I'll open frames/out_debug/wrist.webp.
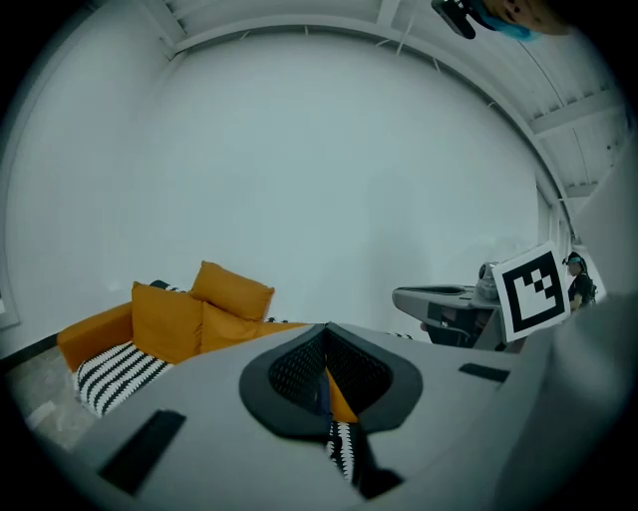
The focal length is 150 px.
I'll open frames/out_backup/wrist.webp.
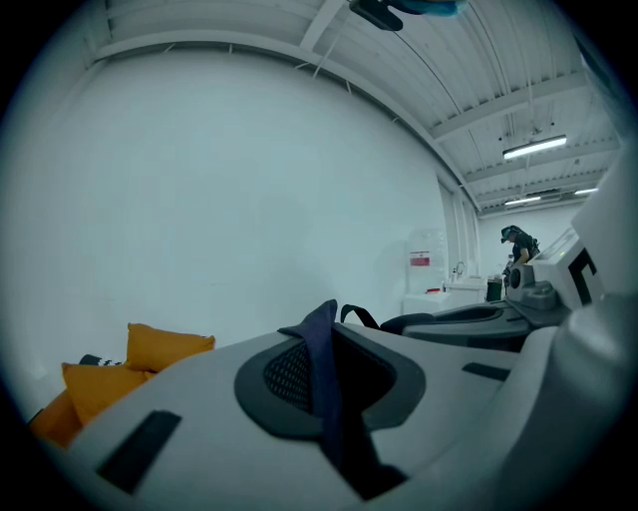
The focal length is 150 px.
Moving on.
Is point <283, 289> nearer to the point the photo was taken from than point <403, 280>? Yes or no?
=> Yes.
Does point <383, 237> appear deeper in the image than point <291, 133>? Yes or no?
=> Yes.
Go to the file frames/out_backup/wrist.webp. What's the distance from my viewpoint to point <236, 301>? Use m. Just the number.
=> 0.549
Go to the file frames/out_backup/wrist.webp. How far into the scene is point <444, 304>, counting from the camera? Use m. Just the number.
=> 0.838
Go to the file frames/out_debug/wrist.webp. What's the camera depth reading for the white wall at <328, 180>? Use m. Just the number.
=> 0.635
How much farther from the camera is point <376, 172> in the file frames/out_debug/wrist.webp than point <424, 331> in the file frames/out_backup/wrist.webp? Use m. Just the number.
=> 0.540
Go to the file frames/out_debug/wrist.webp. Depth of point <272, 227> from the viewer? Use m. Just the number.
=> 0.641
